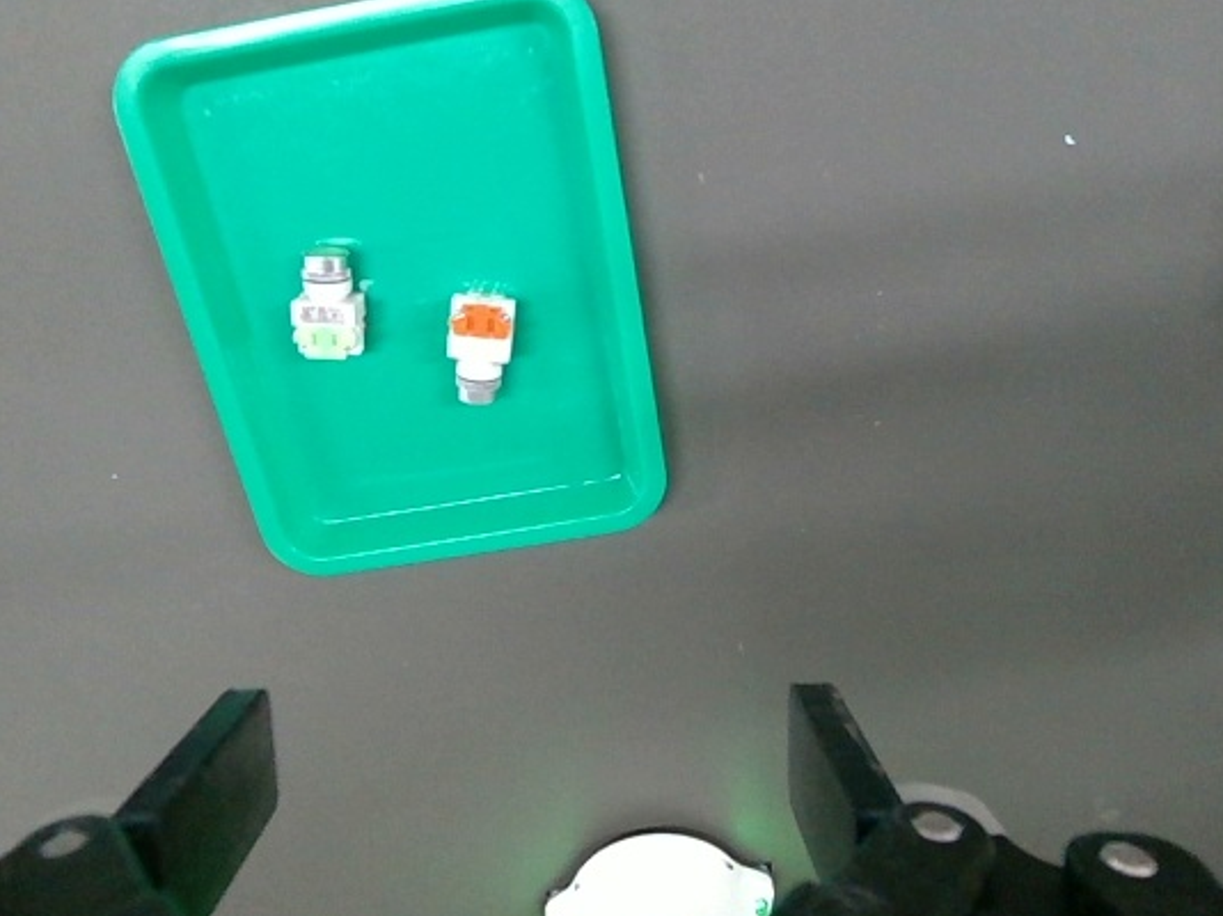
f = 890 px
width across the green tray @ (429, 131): 26 cm
